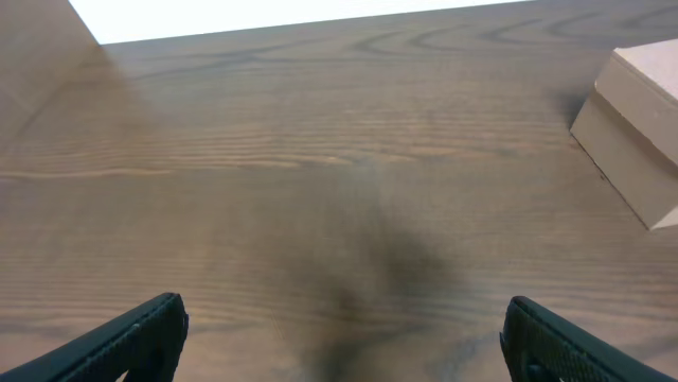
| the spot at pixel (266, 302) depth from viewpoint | 309mm |
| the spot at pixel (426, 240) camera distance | 327mm |
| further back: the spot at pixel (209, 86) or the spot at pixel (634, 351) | the spot at pixel (209, 86) |
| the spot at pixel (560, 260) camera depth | 299mm |
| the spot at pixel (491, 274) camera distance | 299mm |
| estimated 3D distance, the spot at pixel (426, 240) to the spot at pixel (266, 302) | 159mm |
